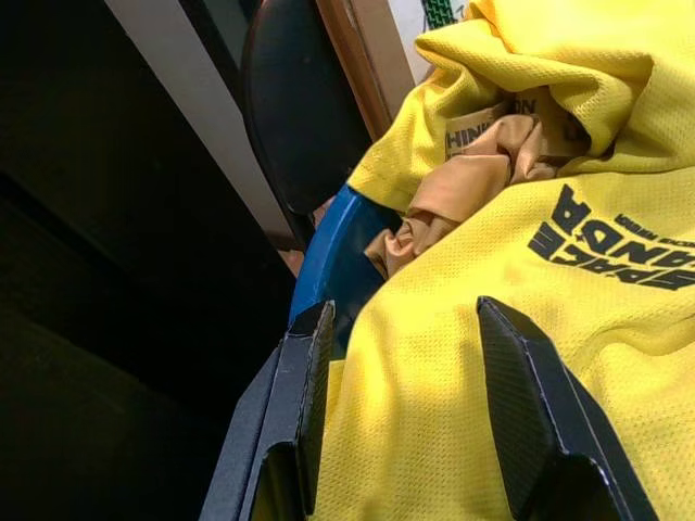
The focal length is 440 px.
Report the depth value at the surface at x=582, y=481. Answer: 6.8cm
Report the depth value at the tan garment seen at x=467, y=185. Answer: 20.5cm
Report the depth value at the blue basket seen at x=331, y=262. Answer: 23.3cm
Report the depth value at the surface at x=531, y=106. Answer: 21.0cm
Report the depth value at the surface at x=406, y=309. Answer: 17.4cm
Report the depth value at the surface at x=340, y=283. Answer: 23.5cm
